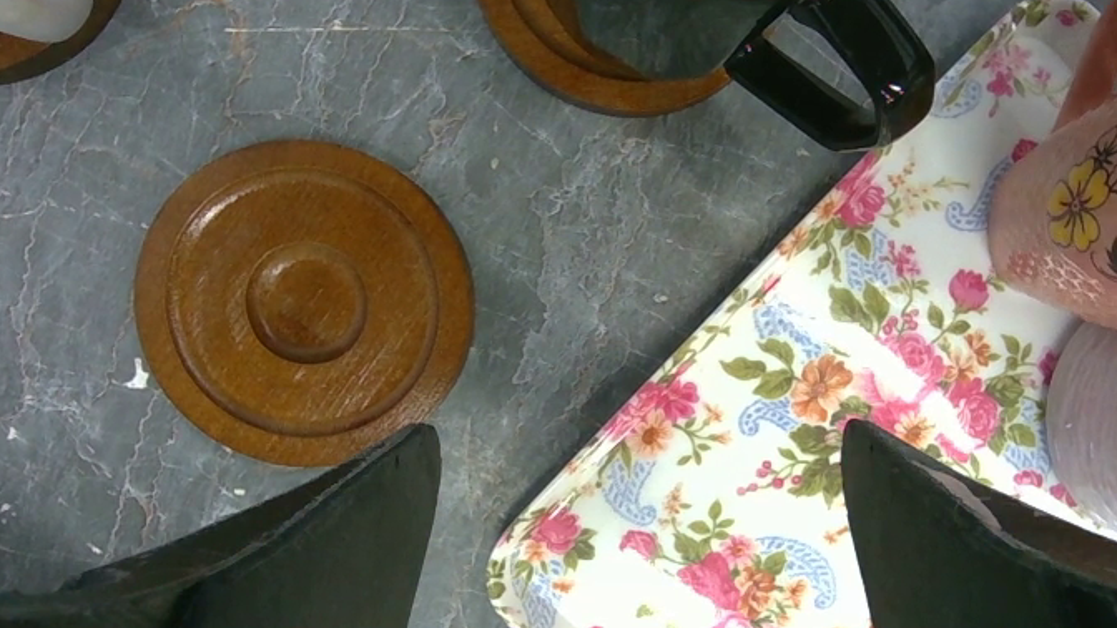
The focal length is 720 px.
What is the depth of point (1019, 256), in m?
0.242
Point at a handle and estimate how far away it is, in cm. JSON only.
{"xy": [843, 7], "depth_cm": 14.7}
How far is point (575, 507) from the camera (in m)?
0.262
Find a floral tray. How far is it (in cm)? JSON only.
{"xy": [677, 572], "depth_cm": 26.7}
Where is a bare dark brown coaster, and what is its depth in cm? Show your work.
Pixel: (305, 284)
Endpoints: (156, 374), (446, 223)
Span in pixels = √((446 - 156)² + (374 - 223)²) = 327 px
True span ≈ 10.8 cm
Depth = focal length · true span / span in pixels = 720 · 10.8 / 327 = 23.8 cm
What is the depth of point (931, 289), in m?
0.264
